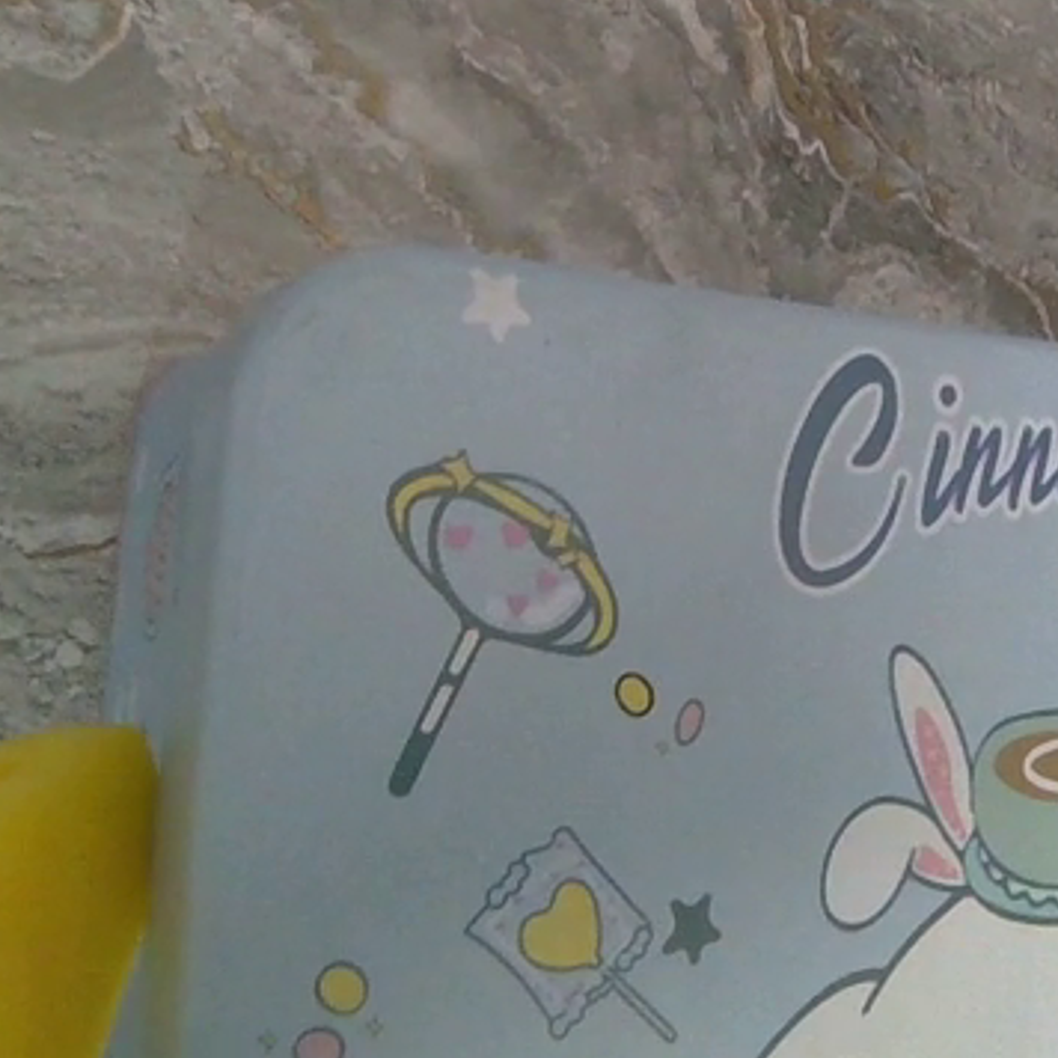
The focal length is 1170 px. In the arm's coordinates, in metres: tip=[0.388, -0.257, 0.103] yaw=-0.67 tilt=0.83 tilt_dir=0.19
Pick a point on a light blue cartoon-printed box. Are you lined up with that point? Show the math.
Light blue cartoon-printed box: at (637, 673)
Where the gripper would land, going straight down: (654, 776)
Offset right in the picture ≈ -0.002 m
Offset up in the picture ≈ 0.009 m
Picture right, in the arm's axes = (cos(yaw), sin(yaw)) = (cos(-0.67), sin(-0.67)) = (0.784, -0.621)
Picture up, in the arm's axes = (-sin(yaw), cos(yaw)) = (0.621, 0.784)
Move = offset right × picture right + offset up × picture up = -0.002 × (0.784, -0.621) + 0.009 × (0.621, 0.784) = (0.004, 0.008) m
New position = tip + move = (0.388, -0.257) + (0.004, 0.008) = (0.392, -0.249) m
Length of the move = √(0.004² + 0.008²) = 0.009 m
Lined up (within 0.02 m)? 0.009 < 0.02, so yes
